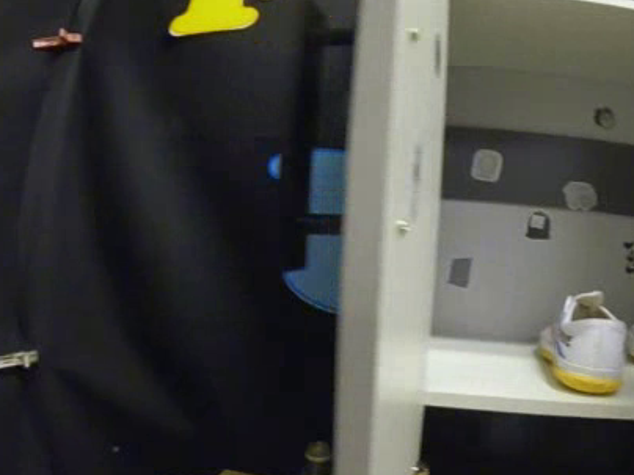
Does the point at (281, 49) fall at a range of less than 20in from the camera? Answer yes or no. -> No
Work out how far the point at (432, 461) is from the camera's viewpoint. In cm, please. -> 60.0cm
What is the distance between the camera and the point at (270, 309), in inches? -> 32.1in
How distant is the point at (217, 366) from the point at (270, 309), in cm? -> 15.6cm
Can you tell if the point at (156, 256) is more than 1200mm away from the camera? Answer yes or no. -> No
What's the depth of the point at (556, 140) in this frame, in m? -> 0.648m
